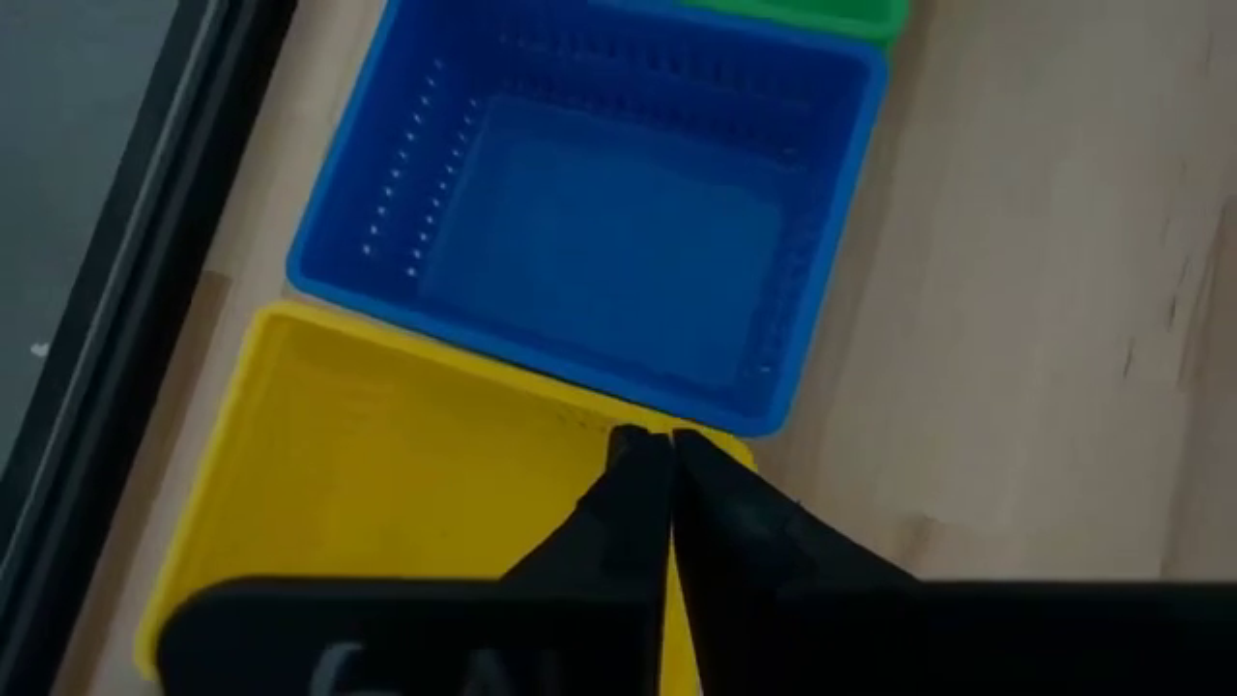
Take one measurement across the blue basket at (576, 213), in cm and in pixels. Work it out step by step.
Real span ≈ 15.3 cm
Opposite edges: (350, 104), (833, 249)
Apparent span = sqrt((833 - 350)^2 + (249 - 104)^2) = 504 px
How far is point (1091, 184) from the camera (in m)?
0.228
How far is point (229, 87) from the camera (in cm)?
27.2
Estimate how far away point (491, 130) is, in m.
0.255
